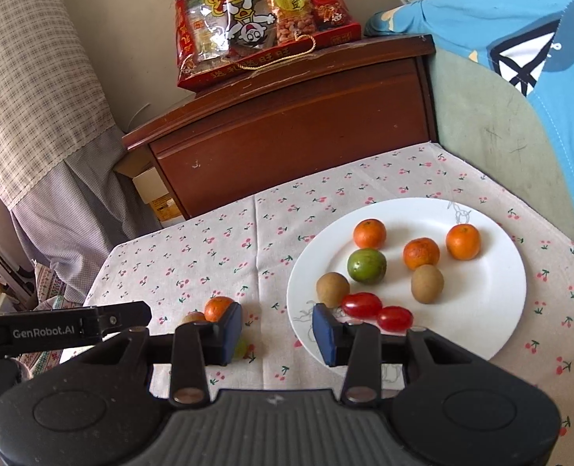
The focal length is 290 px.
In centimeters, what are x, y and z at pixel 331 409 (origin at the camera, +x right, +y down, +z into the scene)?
(0.9, 3.6, 5.1)

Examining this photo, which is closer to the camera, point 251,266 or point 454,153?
point 251,266

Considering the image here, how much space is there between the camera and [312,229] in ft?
1.06

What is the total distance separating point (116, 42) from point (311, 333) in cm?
91.4

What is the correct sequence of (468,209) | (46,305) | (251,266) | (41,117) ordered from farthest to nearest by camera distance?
(46,305) > (41,117) > (251,266) > (468,209)

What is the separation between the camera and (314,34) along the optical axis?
0.46 m

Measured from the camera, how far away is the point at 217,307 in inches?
9.46

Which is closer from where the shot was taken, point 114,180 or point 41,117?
point 41,117

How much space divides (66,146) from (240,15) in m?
0.45

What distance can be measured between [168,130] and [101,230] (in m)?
0.30

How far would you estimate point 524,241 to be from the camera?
0.20 meters

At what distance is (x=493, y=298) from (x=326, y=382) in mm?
139

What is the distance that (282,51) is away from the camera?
0.50 metres

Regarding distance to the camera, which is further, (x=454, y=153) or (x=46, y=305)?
(x=46, y=305)

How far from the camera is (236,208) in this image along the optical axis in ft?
1.38

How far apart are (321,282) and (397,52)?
1.073 feet

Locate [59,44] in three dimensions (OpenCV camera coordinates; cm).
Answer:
(-52.5, -45.2, 41.7)

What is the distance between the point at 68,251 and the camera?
523 mm

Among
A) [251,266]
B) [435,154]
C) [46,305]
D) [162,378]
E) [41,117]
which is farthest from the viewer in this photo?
[46,305]

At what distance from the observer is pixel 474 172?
0.30 meters

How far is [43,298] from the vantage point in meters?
0.48

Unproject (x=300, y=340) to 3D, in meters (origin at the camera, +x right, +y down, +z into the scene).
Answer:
(0.010, 0.078, 0.203)

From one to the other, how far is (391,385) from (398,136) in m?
0.37
